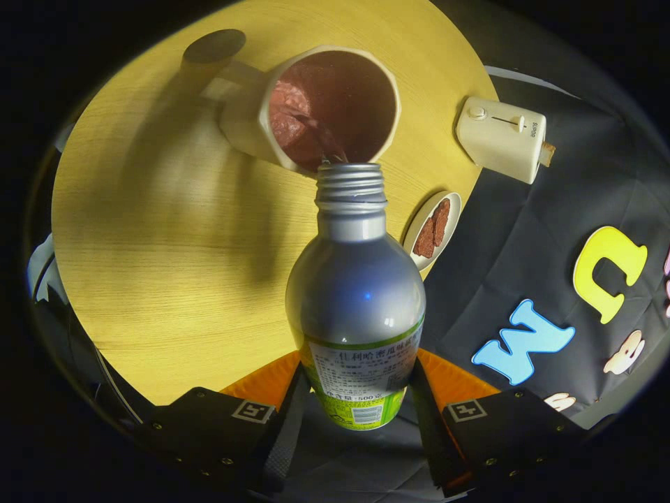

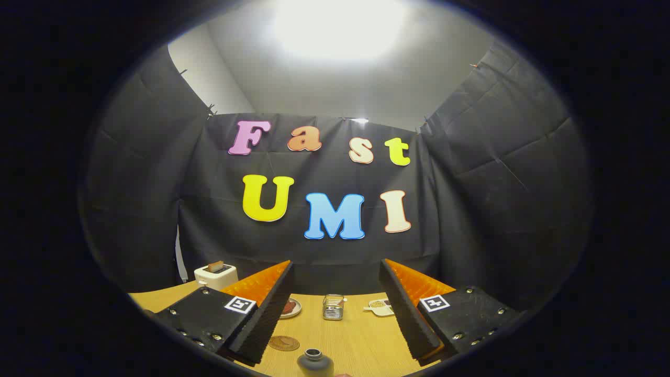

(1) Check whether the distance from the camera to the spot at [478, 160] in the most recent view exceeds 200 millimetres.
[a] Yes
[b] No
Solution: [a]
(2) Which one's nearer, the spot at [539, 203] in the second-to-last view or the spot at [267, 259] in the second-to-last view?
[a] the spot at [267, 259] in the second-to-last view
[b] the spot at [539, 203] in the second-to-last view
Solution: [a]
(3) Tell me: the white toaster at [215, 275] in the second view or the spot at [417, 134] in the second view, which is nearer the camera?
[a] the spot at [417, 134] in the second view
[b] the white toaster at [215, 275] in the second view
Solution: [b]
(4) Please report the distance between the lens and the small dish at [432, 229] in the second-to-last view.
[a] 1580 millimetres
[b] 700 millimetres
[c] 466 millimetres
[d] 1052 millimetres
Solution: [c]
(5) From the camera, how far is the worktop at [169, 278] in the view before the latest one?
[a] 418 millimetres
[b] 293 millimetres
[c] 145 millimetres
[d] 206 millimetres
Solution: [d]
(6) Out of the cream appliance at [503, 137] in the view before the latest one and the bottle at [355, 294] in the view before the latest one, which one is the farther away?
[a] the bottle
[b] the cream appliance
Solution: [b]
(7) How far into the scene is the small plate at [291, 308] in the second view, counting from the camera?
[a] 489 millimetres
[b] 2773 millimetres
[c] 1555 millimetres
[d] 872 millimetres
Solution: [a]
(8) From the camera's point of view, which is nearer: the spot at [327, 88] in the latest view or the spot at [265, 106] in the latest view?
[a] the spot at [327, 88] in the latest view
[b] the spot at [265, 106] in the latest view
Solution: [a]
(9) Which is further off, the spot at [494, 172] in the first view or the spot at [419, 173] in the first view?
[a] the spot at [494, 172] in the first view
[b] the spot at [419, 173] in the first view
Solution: [a]
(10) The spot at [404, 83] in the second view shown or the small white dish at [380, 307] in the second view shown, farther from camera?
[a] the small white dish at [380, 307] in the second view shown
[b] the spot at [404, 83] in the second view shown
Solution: [b]
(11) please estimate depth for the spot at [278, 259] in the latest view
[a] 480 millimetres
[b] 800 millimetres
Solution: [b]
